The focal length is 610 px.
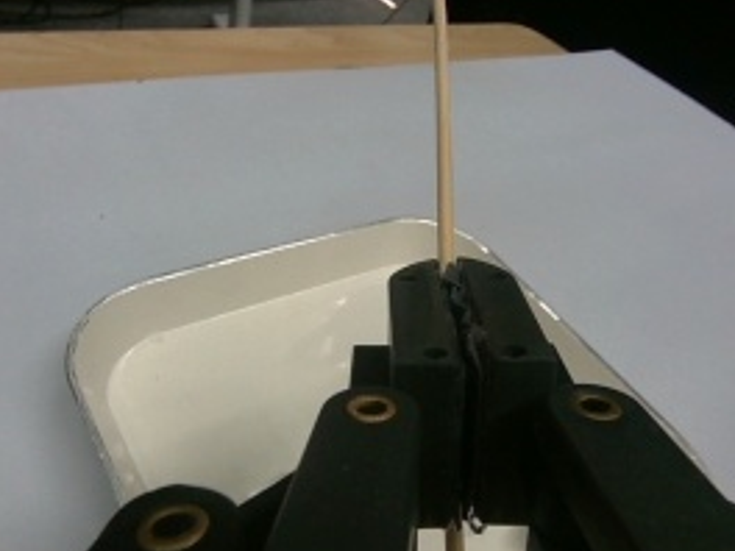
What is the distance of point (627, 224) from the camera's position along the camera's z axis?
1.020 ft

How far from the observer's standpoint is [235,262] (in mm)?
199

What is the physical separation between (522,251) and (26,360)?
7.74 inches

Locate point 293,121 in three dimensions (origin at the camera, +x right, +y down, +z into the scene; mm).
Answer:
(-37, -78, 309)

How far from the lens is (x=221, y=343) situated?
0.195 meters

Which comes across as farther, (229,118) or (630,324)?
(229,118)

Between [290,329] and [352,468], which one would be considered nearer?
[352,468]

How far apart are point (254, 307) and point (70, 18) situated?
67.03 inches

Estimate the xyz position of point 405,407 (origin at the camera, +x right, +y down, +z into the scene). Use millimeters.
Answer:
(5, 16, 72)

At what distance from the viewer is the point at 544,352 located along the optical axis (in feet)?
0.255

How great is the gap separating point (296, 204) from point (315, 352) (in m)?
0.081

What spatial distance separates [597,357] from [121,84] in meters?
0.249

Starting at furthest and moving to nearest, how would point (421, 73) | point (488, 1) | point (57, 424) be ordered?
point (488, 1) → point (421, 73) → point (57, 424)

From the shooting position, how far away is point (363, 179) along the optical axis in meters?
0.285

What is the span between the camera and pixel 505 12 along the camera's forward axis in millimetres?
1165

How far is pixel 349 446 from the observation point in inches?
2.57

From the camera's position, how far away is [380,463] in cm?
6.3
